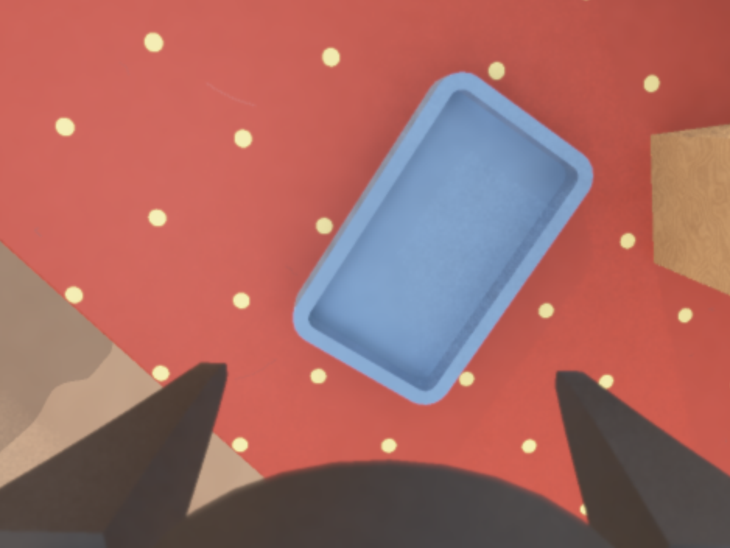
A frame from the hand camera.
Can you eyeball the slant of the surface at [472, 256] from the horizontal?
0°
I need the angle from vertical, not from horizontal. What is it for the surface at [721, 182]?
0°
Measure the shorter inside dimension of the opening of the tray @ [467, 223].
74 millimetres
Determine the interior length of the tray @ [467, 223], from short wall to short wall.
132 millimetres
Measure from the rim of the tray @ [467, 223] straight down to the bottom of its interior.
16 millimetres
